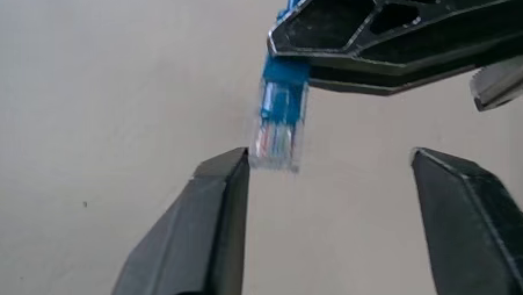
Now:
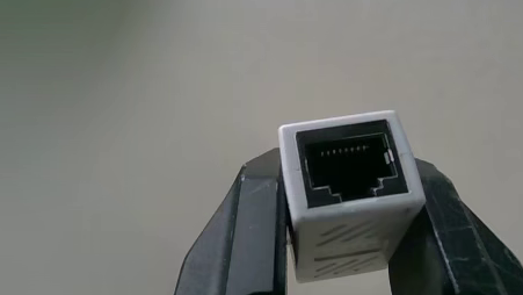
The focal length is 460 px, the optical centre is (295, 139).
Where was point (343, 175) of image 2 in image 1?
moved
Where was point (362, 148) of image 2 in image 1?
moved
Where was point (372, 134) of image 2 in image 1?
moved
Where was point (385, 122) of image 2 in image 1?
moved
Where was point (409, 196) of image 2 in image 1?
moved
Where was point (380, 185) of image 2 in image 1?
on the gripper
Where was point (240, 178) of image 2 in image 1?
on the gripper
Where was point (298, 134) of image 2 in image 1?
moved
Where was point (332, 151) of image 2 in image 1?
moved
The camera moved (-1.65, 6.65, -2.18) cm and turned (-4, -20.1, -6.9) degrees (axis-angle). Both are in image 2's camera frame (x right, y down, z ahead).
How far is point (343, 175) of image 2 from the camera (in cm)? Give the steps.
In image 1: it moved, so can't triangulate
Depth ~ 7.8 cm
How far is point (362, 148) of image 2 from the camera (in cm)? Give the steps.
In image 1: it moved, so can't triangulate
Depth ~ 7.6 cm
